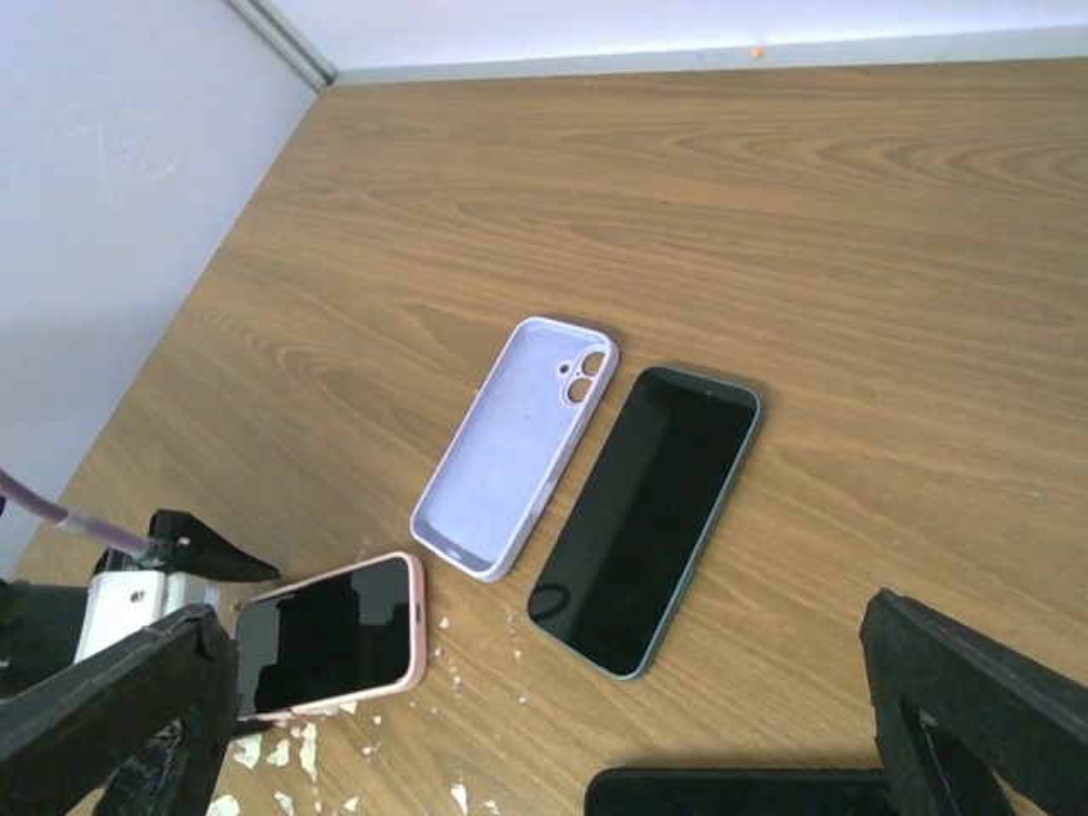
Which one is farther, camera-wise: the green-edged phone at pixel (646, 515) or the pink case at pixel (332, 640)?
the pink case
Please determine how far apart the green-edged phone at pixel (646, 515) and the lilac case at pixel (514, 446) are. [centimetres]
~9.7 centimetres
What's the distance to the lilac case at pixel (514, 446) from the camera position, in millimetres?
~382 millimetres
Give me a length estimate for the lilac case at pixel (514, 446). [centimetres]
~15.3 centimetres
